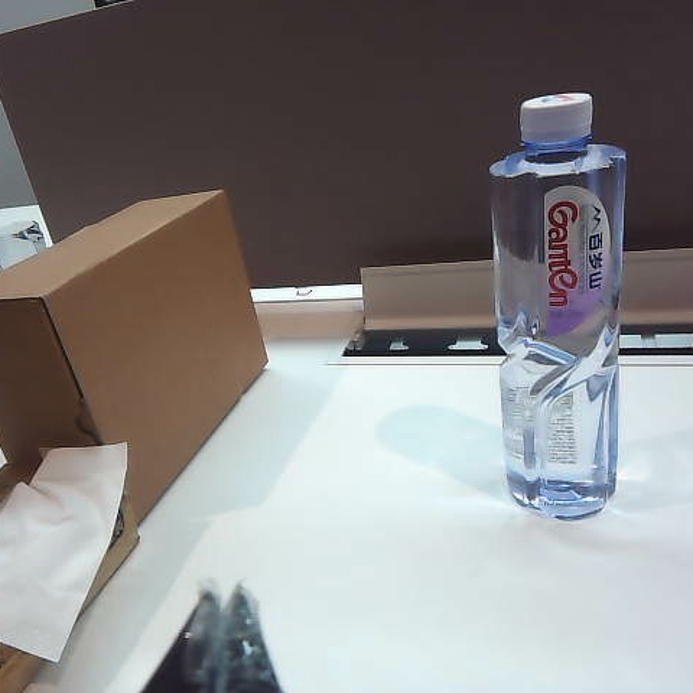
If this photo were flipped top to bottom, which half would the bottle at pixel (559,188) appear in, left or right?
right
Should a planner that only sees the left half of the picture be able to grasp the brown cardboard box at pixel (119,335)?
yes
